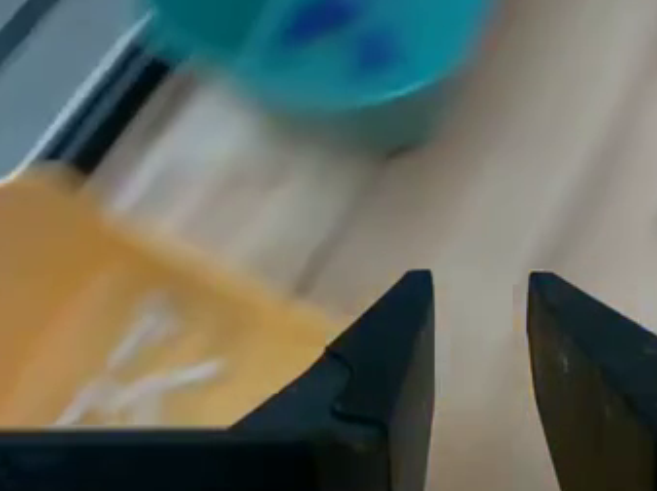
Relative to the gripper, is the yellow bin at (51, 318) on the left?
Answer:
Yes
Let me know the depth of the yellow bin at (51, 318).
Answer:
Seen from the camera, the yellow bin at (51, 318) lies at a depth of 29.8 centimeters.
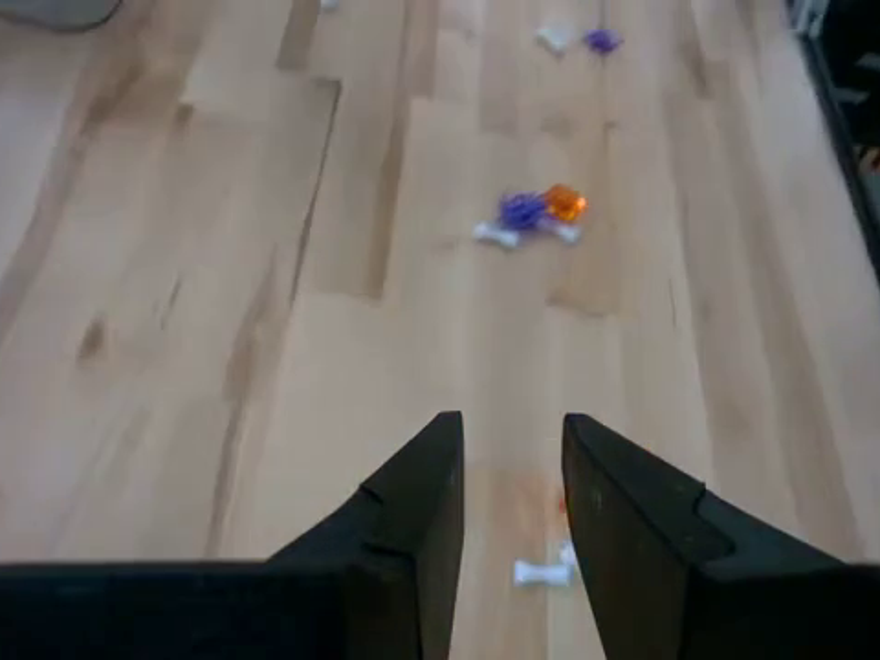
Relative to the gripper, is the white trinket at (541, 569) on the left?
Answer:
No
Let me know the depth of the white trinket at (541, 569).
Answer:
Seen from the camera, the white trinket at (541, 569) lies at a depth of 26.2 centimeters.
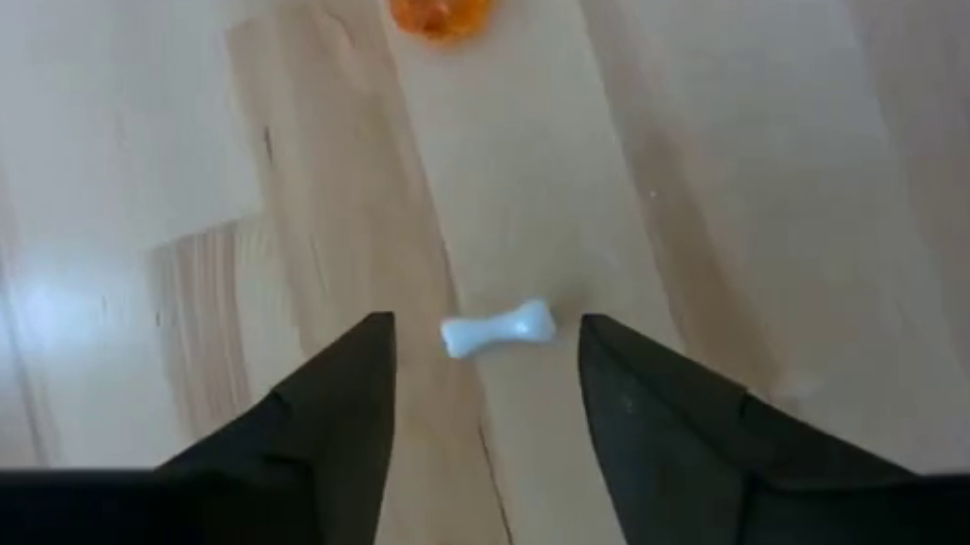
Let me know the depth of the white bone trinket at (499, 327).
Answer:
Seen from the camera, the white bone trinket at (499, 327) lies at a depth of 13.8 centimeters.
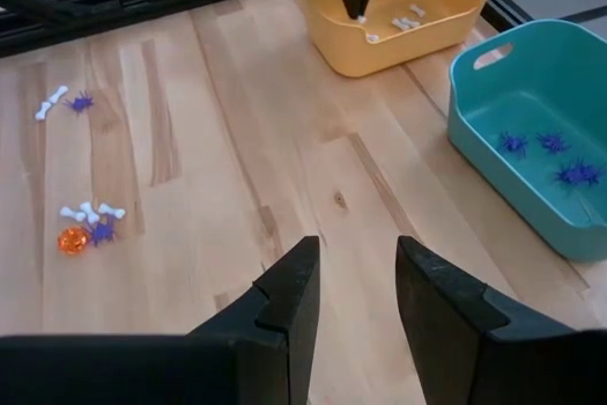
Let me know the depth of the teal bin at (575, 127).
Answer:
Seen from the camera, the teal bin at (575, 127) lies at a depth of 36.7 centimeters.
